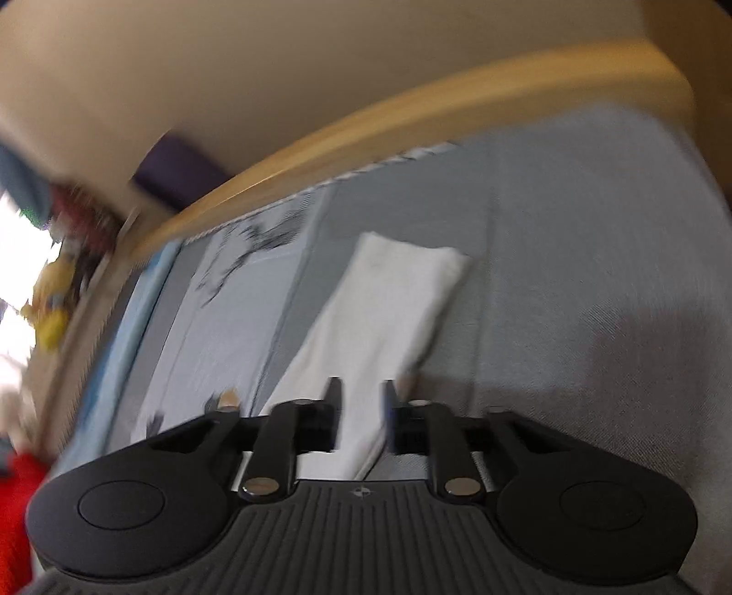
What's the range from the camera to the sleeve seen at (x=389, y=311) in cm? Roughly is fine. Just the number. Answer: 24
i need the depth for point (x=145, y=82)
Answer in cm. Roughly is fine. Just the number. Answer: 73
If I'm looking through this camera, how far away is point (x=373, y=333) in cm? Roughly is fine. Just the number. Answer: 24
Could you tell me how far apart the sleeve seen at (x=389, y=311) and point (x=145, y=82) really are in cm? Roughly is fine. Just the number. Answer: 110
Which sits in front relative to the camera, point (x=547, y=260) or point (x=136, y=256)? Answer: point (x=547, y=260)
